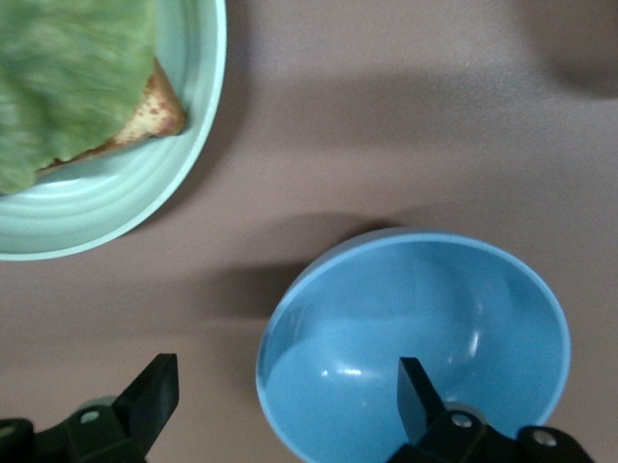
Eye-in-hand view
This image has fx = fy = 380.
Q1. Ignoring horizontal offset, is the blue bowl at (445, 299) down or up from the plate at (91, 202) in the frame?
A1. down

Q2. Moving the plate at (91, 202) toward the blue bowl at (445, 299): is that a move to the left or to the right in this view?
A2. right

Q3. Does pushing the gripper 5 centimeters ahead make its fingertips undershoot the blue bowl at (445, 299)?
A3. no

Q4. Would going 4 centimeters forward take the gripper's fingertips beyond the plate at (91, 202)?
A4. yes

